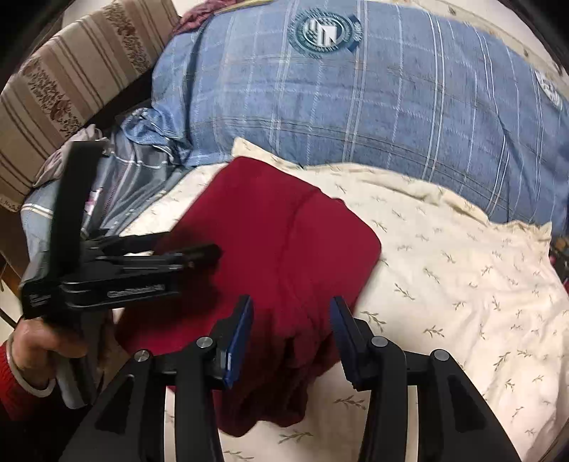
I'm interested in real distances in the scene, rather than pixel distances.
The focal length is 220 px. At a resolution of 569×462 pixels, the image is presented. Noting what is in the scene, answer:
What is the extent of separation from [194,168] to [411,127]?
18.32 inches

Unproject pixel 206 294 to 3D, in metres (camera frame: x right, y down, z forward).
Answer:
(-0.064, 0.040, 0.160)

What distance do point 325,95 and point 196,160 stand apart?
0.35 metres

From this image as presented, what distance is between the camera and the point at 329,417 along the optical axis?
0.13m

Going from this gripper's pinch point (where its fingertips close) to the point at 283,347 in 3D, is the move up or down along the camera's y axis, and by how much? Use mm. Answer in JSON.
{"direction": "down", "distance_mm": 30}

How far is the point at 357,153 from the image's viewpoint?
0.36 meters

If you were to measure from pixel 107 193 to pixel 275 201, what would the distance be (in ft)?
1.30

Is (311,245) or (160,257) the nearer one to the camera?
(160,257)

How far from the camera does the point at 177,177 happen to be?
1.354ft

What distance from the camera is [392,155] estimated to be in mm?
337

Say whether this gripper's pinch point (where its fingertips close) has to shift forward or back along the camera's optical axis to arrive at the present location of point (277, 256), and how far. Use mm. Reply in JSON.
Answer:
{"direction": "forward", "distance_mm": 53}

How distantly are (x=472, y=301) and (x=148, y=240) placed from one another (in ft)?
1.20

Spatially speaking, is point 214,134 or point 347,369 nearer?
point 347,369

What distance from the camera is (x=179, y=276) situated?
4.72 inches

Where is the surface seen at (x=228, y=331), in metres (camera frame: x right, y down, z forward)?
(-0.025, 0.036, 0.083)

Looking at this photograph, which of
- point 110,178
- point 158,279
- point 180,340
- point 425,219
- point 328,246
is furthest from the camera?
point 110,178

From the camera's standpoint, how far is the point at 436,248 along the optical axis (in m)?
0.24

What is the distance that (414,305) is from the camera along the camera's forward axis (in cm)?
18.5

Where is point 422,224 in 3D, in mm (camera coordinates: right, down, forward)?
(205, -30, 289)

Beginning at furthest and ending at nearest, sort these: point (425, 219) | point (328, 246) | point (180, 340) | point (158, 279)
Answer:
point (425, 219)
point (328, 246)
point (180, 340)
point (158, 279)

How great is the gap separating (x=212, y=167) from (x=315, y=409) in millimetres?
462

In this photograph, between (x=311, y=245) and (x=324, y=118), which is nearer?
(x=311, y=245)

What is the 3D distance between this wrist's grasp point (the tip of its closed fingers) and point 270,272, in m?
0.05

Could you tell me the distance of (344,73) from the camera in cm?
30.7

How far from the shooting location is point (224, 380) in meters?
0.06

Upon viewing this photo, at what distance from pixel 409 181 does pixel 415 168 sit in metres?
0.03

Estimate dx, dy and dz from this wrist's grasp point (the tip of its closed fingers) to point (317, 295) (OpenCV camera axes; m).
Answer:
(0.021, 0.001, 0.028)
